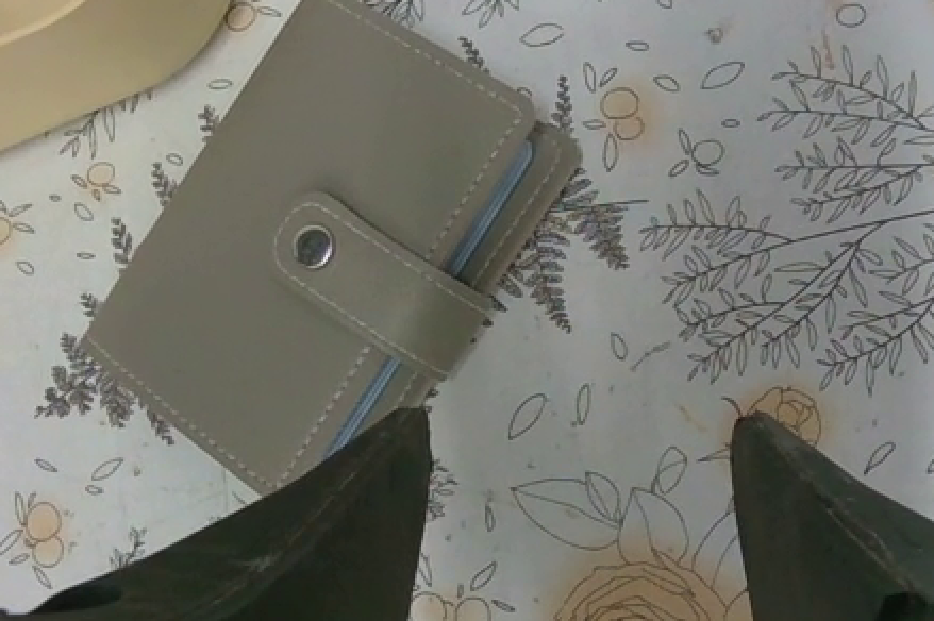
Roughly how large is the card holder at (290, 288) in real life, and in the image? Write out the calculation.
True size ~ 10.3 cm
Edges: (205, 448), (458, 59)
Apparent size = sqrt((458 - 205)**2 + (448 - 59)**2) = 464 px
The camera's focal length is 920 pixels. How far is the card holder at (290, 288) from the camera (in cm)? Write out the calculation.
Depth = focal length * true size / apparent size = 920 * 10.3 / 464 = 20.4 cm
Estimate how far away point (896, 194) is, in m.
0.201
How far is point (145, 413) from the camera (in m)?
0.229
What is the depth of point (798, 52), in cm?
21.0
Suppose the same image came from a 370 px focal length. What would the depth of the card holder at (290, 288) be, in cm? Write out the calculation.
Depth = focal length * true size / apparent size = 370 * 10.3 / 464 = 8.2 cm
